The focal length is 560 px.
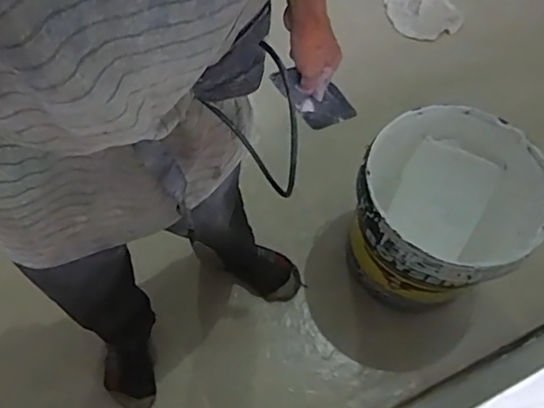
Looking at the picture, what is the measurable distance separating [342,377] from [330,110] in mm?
602

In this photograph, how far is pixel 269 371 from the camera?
1.142 meters

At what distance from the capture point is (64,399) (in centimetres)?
106.2

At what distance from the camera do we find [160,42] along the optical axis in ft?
1.005

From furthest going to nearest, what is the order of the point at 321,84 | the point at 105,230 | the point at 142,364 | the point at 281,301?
the point at 281,301 → the point at 142,364 → the point at 321,84 → the point at 105,230

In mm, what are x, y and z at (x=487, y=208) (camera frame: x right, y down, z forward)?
(400, 8, 1114)

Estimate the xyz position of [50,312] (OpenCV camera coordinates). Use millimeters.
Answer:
(-467, 230, 1151)

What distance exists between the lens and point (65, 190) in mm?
483

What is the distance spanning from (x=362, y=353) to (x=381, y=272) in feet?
0.663

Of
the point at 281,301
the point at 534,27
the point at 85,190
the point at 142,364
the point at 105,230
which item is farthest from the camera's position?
the point at 534,27

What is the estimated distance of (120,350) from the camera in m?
1.063

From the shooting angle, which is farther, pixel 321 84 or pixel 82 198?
pixel 321 84

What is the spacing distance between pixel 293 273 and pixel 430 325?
0.971 ft

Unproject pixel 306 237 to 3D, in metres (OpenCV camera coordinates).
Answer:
(0.074, 0.076, 1.275)

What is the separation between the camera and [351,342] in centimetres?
118.2

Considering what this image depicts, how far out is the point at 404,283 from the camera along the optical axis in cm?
106.7

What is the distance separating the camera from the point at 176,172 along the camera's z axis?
1.569 ft

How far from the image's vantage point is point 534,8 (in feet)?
5.618

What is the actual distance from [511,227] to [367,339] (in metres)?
0.352

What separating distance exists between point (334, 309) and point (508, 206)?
1.281ft

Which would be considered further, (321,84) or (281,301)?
(281,301)

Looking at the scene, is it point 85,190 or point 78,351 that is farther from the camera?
point 78,351

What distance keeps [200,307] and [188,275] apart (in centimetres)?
7.2
